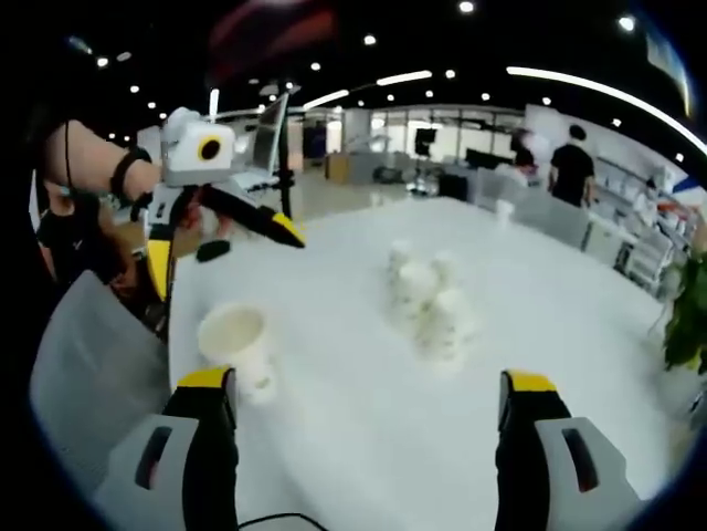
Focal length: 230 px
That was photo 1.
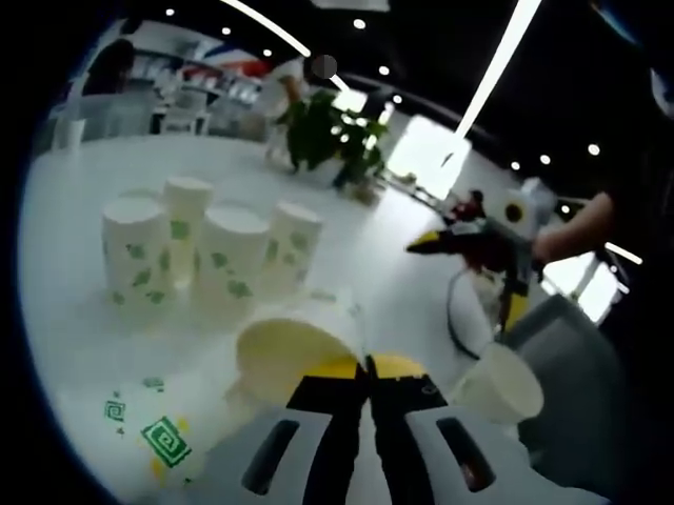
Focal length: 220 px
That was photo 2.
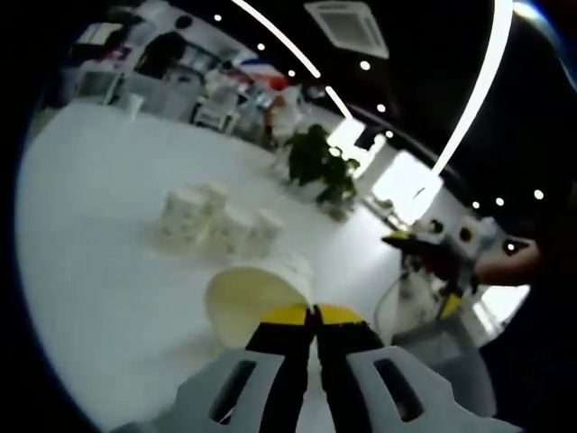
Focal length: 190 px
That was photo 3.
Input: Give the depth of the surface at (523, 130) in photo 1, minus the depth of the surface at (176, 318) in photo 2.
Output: 183.7 cm
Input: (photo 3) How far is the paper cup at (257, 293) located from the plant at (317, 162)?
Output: 70.4 cm
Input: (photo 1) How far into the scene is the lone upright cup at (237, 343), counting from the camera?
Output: 19.1 cm
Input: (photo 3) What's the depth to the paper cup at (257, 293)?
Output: 10.2 cm
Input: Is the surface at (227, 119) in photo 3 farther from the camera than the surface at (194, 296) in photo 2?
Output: Yes
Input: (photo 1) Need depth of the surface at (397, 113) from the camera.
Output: 460.0 cm
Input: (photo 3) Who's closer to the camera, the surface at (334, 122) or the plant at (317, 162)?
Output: The plant at (317, 162)
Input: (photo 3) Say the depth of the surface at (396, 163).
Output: 480.3 cm
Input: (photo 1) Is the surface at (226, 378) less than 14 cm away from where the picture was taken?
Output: Yes
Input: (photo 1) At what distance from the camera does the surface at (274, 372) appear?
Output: 24.6 cm
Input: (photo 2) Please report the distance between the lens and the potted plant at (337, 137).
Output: 58.7 cm
